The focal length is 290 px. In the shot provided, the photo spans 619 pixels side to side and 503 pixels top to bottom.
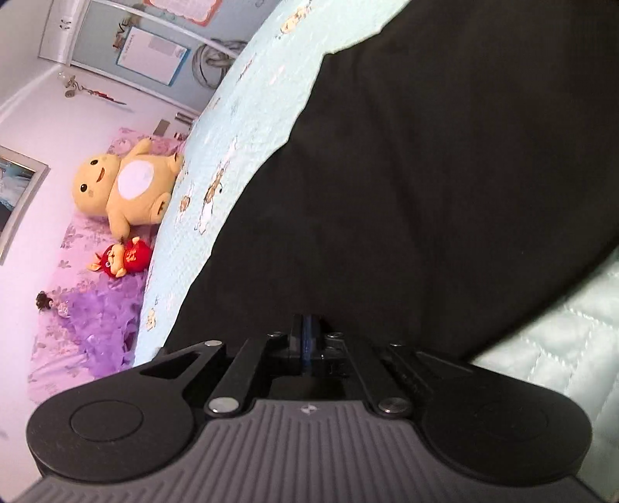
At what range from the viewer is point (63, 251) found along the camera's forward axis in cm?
109.4

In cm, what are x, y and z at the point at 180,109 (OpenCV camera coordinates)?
(-126.6, -138.7, 230.9)

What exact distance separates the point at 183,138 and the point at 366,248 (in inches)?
92.91

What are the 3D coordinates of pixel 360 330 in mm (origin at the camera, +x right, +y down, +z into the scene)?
(24, 38, 142)

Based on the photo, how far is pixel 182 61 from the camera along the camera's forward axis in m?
1.936

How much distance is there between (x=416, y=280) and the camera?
0.124 m

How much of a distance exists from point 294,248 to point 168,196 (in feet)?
4.367

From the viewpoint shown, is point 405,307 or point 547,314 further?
point 405,307

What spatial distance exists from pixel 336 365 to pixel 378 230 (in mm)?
79

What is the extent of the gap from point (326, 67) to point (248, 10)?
230.5 centimetres

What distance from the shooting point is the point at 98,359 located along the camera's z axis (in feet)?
2.918

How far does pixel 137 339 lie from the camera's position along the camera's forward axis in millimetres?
901

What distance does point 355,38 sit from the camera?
0.867 ft

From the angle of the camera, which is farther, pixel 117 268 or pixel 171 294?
pixel 117 268

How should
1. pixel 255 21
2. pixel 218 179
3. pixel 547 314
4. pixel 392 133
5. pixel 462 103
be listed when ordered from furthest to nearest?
1. pixel 255 21
2. pixel 218 179
3. pixel 392 133
4. pixel 462 103
5. pixel 547 314

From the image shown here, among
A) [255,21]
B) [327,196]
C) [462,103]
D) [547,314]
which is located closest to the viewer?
[547,314]

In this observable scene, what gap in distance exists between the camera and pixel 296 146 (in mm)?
249

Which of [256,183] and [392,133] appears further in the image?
[256,183]

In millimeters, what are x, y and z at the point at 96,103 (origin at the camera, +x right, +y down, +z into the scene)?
(-1840, -1288, 1692)

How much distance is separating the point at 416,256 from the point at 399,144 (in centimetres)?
6.7

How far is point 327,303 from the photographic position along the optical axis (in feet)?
0.541

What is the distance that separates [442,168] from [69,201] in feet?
6.589

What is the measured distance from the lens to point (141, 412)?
1.96 inches
